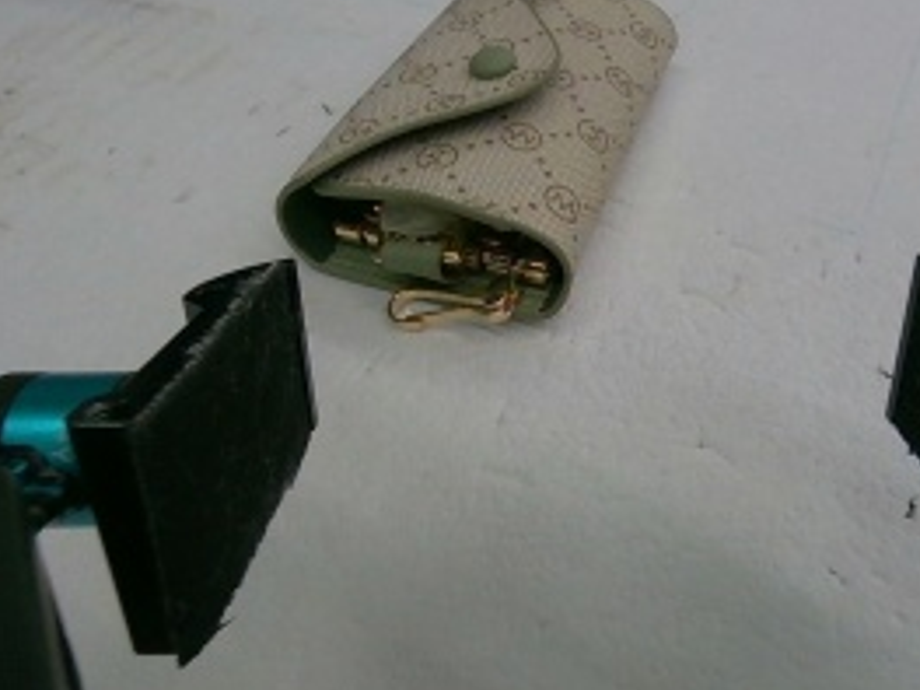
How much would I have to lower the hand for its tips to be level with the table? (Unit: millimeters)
about 28 millimeters

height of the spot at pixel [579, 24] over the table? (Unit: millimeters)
about 25 millimeters

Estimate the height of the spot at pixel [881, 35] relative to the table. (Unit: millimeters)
about 0 millimeters

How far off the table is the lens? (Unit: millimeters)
about 118 millimeters

